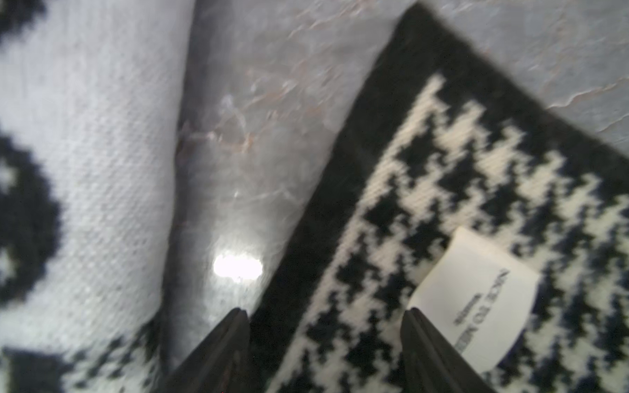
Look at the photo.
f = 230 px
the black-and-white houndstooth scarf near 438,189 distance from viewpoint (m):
0.129
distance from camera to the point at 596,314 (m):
0.136
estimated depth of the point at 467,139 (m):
0.127
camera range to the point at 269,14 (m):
0.119
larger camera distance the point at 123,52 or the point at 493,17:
point at 493,17
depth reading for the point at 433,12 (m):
0.120
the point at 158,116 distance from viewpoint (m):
0.098
